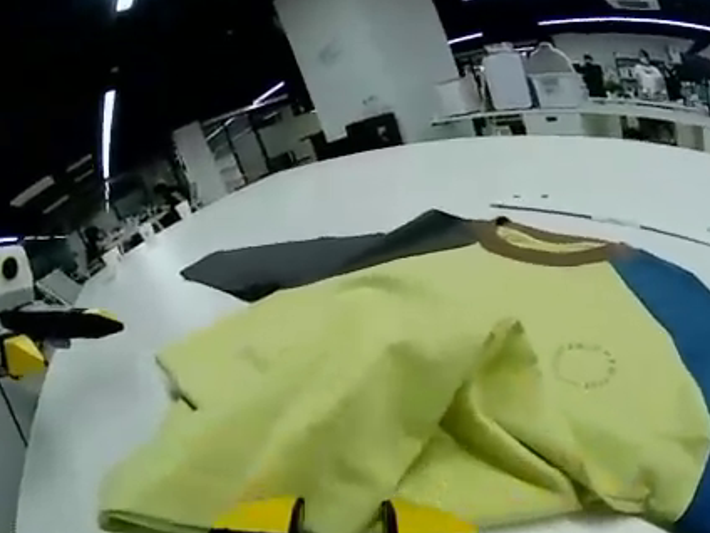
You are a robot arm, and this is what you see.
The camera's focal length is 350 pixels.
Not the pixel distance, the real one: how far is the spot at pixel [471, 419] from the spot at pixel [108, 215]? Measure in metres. ~6.05 m
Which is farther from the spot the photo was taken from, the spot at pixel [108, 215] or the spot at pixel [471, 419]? the spot at pixel [108, 215]
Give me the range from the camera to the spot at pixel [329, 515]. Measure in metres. ~0.10 m
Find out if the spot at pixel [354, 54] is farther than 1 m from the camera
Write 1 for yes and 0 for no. 1
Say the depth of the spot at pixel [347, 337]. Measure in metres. ~0.20 m
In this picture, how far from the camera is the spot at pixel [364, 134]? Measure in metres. ~2.66 m
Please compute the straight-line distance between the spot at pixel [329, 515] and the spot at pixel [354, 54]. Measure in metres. ~3.04 m
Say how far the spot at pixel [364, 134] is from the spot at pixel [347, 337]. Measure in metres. ~2.69 m
